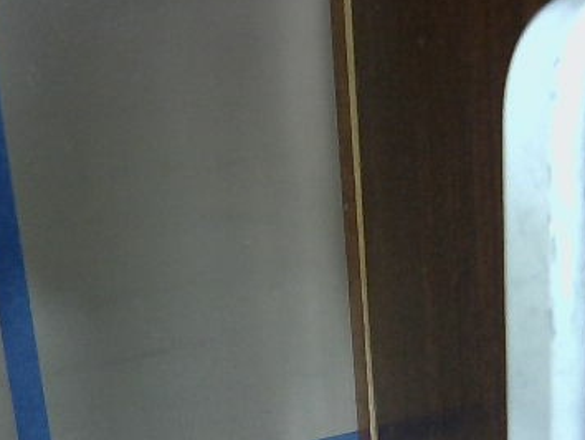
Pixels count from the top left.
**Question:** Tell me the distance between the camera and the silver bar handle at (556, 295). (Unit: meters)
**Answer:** 0.121m

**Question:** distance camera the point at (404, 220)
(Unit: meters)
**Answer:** 0.242m

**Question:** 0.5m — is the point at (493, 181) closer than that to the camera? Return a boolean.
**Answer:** true

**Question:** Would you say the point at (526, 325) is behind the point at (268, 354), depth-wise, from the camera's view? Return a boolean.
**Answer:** false

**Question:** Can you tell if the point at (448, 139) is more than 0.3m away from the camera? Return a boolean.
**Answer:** false

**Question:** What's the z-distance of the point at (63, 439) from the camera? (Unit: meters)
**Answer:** 0.254m

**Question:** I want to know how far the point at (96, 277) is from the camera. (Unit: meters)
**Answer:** 0.251m

